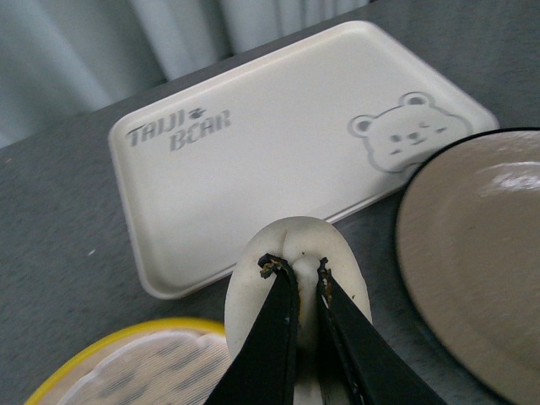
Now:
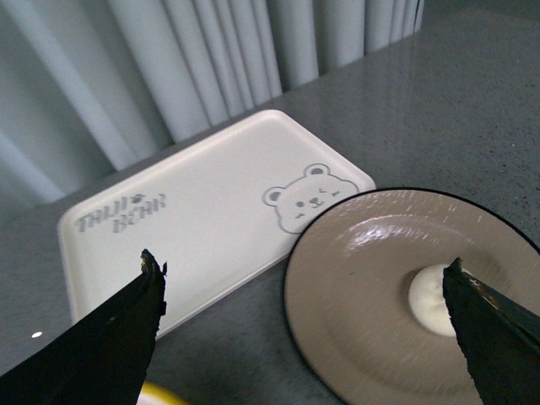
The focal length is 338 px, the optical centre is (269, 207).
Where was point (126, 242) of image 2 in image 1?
[185, 163]
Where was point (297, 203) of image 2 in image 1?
[392, 137]
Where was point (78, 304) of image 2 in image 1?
[135, 225]
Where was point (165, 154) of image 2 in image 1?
[228, 66]
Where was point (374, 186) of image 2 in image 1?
[495, 126]
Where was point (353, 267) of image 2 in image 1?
[474, 220]
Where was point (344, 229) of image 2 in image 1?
[468, 174]
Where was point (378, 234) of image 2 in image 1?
[508, 184]
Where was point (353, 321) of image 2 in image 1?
[474, 285]
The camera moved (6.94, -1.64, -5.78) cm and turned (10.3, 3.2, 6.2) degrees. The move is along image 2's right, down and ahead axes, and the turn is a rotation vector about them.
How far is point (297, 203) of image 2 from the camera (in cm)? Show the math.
Same point in image 1: (392, 137)
Lens distortion: small
Without the rotation = (392, 137) rotated by (-10.3, -3.2, -6.2) degrees = (364, 188)
Disparity in x = 364 - 297 = 67 px
Pixels from centre = 364 - 269 = 95 px
Depth = (focal length * move right - pixels from centre * move ahead) / disparity = (338 * 6.94 - 95 * (-5.78)) / 67 = (2345.72 - (-549.1)) / 67 = 2894.82 / 67 = 43.2 cm
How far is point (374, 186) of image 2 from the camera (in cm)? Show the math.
Same point in image 1: (495, 126)
Lens distortion: small
Without the rotation = (495, 126) rotated by (-10.3, -3.2, -6.2) degrees = (456, 169)
Disparity in x = 456 - 374 = 82 px
Pixels from centre = 456 - 269 = 187 px
Depth = (focal length * move right - pixels from centre * move ahead) / disparity = (338 * 6.94 - 187 * (-5.78)) / 82 = (2345.72 - (-1080.86)) / 82 = 3426.58 / 82 = 41.8 cm
